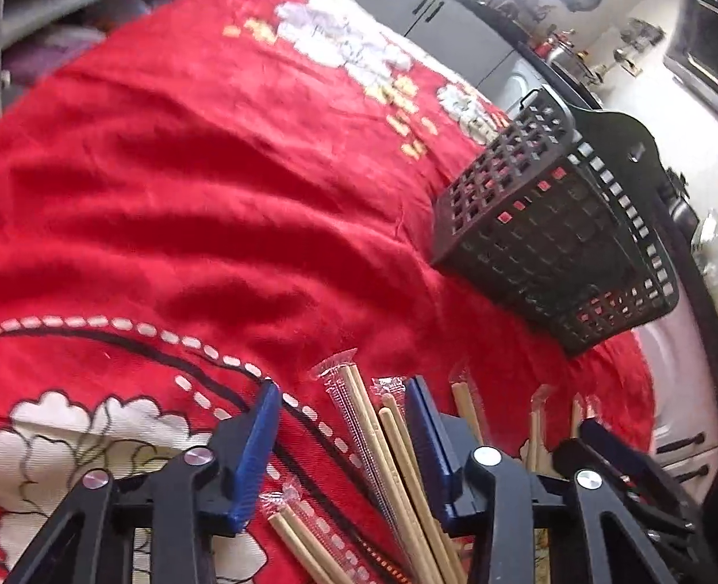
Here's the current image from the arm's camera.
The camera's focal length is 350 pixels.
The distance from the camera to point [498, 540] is 0.050 m.
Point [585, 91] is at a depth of 0.898 m.
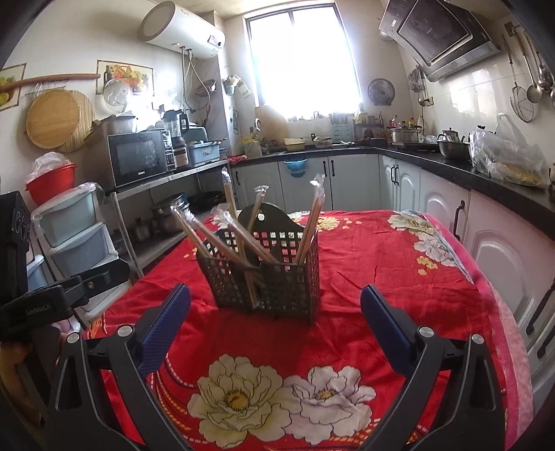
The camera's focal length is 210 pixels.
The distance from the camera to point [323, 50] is 1.682 m.
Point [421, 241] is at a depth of 0.414 m.
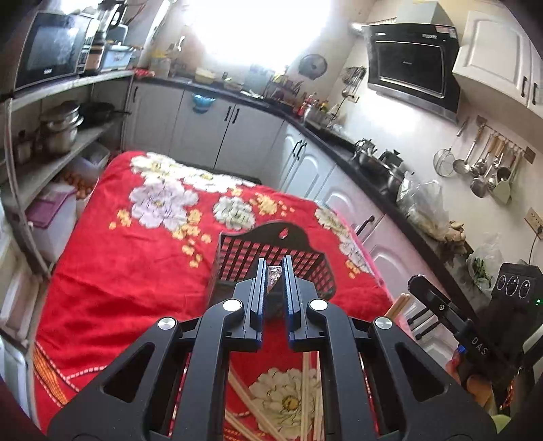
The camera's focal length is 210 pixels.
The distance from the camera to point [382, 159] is 1.099 m.
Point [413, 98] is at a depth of 0.971 m.
